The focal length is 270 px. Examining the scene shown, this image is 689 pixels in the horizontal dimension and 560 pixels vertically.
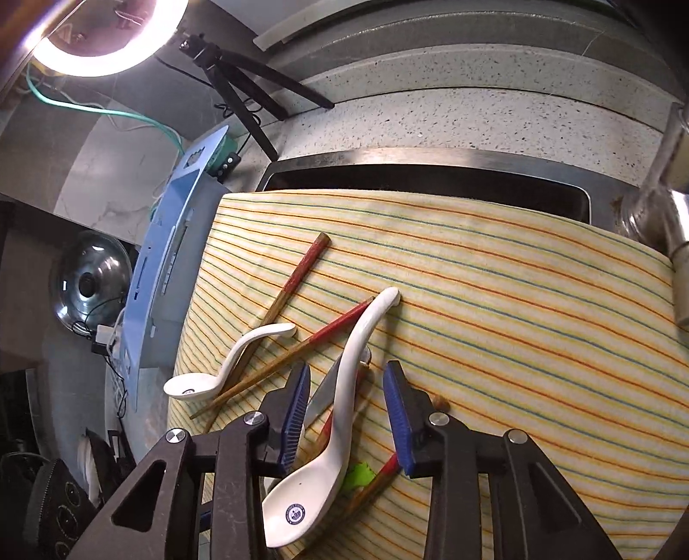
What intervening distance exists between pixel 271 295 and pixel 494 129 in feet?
0.744

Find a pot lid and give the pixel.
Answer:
(92, 280)

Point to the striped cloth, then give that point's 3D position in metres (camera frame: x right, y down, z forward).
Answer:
[516, 301], at (0.077, 0.001, 0.103)

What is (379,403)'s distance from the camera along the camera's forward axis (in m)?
0.129

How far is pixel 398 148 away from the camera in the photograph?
206 mm

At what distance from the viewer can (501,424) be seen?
9.4 cm

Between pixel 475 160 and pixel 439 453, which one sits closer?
pixel 439 453

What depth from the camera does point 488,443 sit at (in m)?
0.068

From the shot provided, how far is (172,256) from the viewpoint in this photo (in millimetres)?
248

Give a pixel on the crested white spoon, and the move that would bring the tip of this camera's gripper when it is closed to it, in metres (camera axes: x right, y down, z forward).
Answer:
(339, 409), offset (-0.004, 0.017, -0.007)

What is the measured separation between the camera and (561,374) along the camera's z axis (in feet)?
0.275

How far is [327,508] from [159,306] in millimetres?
267

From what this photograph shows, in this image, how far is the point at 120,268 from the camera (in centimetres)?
55.1

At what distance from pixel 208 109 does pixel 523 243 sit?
1.765 ft

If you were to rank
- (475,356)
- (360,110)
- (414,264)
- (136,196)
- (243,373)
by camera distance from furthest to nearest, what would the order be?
(136,196) → (360,110) → (243,373) → (414,264) → (475,356)

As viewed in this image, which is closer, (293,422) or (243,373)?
(293,422)

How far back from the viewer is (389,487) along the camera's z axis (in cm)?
11.2

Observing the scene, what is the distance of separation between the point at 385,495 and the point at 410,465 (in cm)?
7.4

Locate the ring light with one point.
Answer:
(103, 38)

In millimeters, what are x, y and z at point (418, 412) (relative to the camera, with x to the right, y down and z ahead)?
(24, 38, 82)

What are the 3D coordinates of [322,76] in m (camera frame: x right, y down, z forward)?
(-0.028, -0.265, 0.233)
